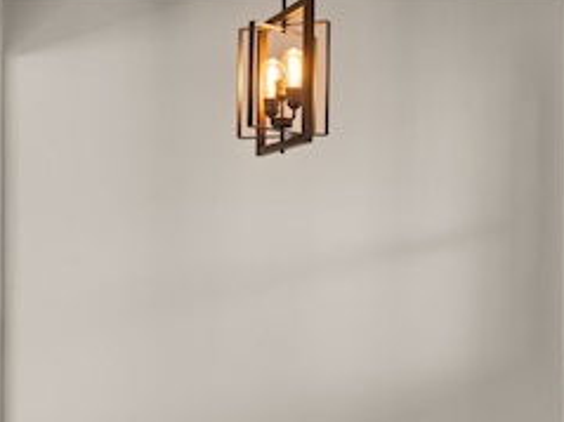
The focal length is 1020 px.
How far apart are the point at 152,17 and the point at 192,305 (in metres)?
1.32

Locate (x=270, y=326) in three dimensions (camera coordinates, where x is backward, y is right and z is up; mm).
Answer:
(-4600, -54, -525)

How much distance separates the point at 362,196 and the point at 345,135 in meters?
0.29

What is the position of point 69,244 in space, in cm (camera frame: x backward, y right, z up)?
(-463, -96, -15)

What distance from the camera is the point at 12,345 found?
182 inches

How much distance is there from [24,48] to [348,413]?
221 centimetres

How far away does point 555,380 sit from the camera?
459cm

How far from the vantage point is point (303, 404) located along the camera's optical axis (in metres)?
4.58

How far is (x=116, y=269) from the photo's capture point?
15.2ft

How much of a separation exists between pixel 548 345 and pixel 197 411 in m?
1.62

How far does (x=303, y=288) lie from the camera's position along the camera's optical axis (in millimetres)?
4608

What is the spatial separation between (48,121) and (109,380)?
1.21 meters

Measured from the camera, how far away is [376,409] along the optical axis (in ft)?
15.0

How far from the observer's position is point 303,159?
15.2ft

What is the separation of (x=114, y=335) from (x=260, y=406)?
736mm

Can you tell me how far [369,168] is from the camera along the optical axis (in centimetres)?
464

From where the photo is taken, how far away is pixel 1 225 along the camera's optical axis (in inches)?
182

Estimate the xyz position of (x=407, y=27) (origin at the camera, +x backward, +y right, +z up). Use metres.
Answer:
(-4.68, 0.57, 0.83)
